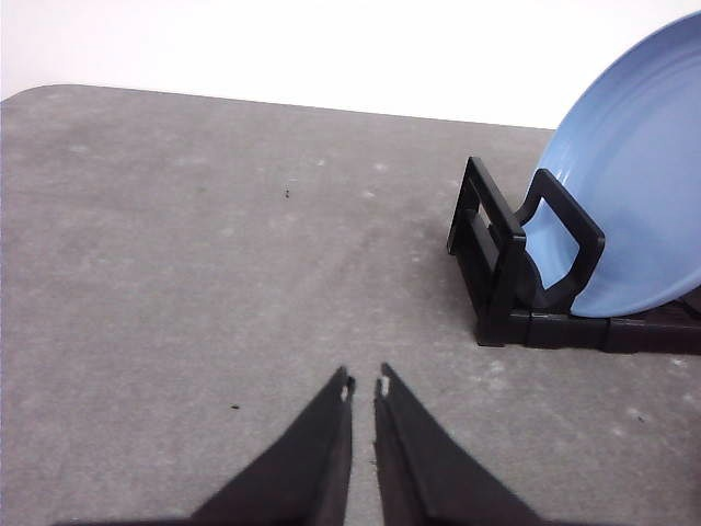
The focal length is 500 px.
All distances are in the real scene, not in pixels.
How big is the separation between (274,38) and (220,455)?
575 millimetres

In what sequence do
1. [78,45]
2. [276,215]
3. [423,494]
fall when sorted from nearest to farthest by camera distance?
[423,494], [276,215], [78,45]

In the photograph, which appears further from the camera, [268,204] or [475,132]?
[475,132]

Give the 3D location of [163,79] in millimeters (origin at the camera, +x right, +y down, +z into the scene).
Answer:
(-273, -249, 680)

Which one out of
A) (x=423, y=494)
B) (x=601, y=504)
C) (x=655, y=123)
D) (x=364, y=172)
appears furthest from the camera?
(x=364, y=172)

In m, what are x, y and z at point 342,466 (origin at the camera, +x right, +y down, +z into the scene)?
(-0.004, 0.039, 0.095)

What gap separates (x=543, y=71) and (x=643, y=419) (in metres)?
0.55

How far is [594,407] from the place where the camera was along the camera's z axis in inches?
11.03

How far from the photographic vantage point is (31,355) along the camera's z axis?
0.878 ft

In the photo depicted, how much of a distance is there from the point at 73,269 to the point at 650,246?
371 millimetres

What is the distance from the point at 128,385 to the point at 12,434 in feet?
0.17

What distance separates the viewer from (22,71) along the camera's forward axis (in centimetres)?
66.9

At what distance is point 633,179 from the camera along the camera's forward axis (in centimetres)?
34.2

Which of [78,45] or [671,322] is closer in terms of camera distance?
[671,322]

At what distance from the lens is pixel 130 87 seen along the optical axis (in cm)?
68.5

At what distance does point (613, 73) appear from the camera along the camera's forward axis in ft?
1.21

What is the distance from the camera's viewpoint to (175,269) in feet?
1.14

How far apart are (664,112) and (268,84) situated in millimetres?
505

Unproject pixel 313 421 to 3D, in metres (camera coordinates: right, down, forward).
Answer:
(-0.010, 0.030, 0.095)

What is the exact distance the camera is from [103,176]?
452 mm

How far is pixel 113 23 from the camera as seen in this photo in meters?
0.64

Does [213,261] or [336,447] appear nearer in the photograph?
[336,447]

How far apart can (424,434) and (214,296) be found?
0.26 m
